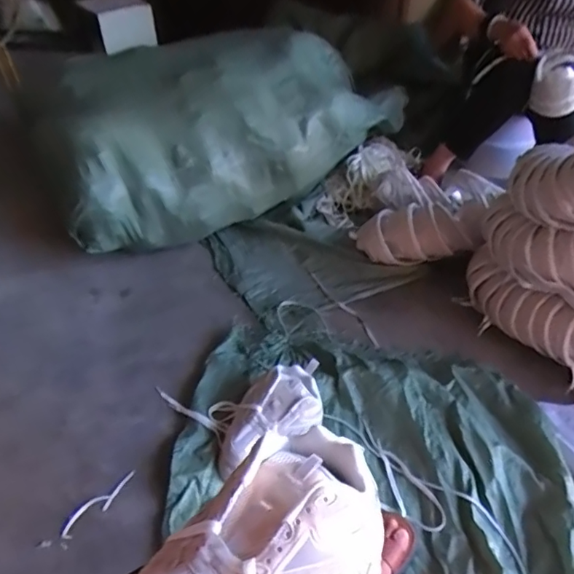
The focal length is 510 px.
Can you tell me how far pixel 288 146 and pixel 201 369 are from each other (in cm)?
56.0

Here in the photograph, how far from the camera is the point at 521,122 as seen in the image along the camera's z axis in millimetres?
1340

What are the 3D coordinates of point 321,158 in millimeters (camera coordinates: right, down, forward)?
(88, -326, 1306)

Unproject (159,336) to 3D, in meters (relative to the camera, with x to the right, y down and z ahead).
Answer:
(-0.284, 0.109, 1.142)

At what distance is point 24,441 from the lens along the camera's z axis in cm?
93.2

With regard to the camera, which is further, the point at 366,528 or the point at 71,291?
the point at 71,291

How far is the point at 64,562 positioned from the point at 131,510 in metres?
0.121

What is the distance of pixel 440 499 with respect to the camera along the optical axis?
34.52 inches

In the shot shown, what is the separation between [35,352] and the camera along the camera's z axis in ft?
3.541

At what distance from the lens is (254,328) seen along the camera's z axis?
1.132 m

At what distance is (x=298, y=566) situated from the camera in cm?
36.9

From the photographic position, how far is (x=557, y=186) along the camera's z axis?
0.920m

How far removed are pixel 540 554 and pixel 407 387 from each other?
33.8 cm

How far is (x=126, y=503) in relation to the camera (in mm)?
872

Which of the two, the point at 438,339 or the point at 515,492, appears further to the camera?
the point at 438,339

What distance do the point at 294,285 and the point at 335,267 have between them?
0.376ft

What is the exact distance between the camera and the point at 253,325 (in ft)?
3.721

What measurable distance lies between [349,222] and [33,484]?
0.954 m

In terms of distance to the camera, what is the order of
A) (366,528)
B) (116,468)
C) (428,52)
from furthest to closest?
(428,52)
(116,468)
(366,528)

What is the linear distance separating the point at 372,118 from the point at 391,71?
0.289 meters

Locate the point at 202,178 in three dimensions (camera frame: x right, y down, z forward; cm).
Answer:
(-18.9, -24.3, 115.7)

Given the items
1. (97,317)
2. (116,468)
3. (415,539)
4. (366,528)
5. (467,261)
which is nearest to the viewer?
(366,528)

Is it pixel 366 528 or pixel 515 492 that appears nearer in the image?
pixel 366 528
